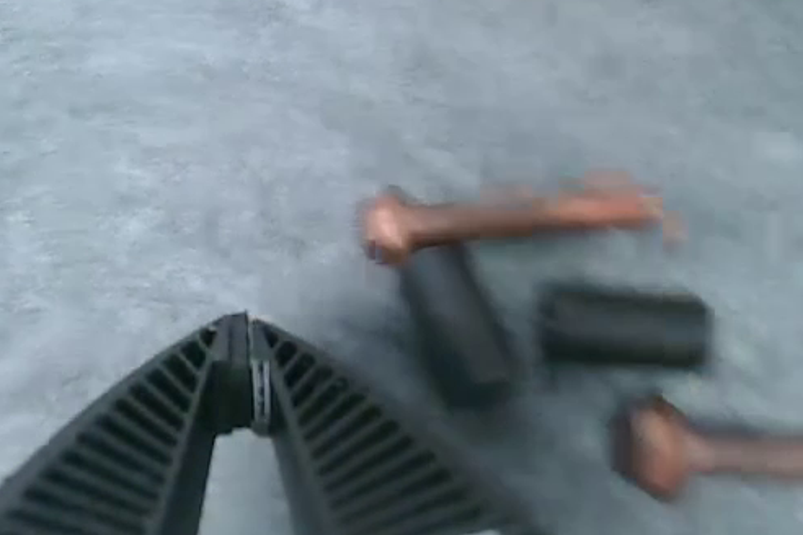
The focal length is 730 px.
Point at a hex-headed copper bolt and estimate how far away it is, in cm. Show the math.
Location: (661, 450)
Endpoints: (612, 435), (792, 481)
Span in pixels = √((792 - 612)² + (481 - 435)²) = 186 px
Actual span ≈ 3.9 cm
Depth = focal length × actual span / span in pixels = 730 × 3.9 / 186 = 15.3 cm
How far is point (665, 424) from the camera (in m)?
0.151
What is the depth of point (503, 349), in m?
0.163
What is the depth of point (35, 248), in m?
0.198
